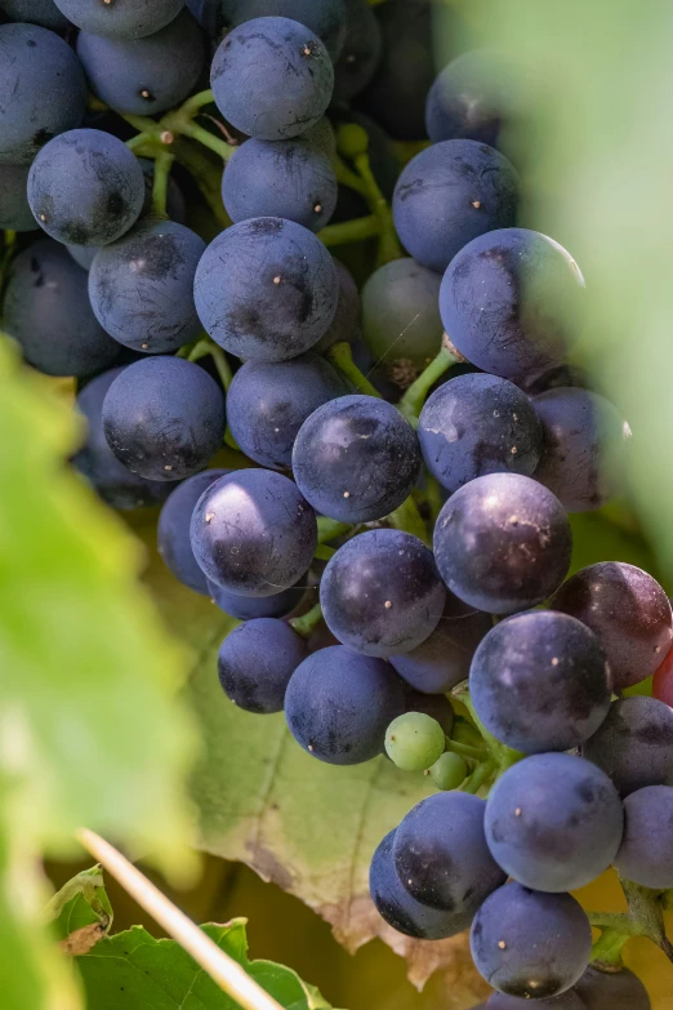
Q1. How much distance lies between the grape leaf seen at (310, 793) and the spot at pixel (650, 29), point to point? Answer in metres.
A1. 0.119 metres

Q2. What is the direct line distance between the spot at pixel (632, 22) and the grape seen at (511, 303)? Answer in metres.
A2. 0.058 metres

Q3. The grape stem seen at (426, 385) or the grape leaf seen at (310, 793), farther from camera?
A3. The grape leaf

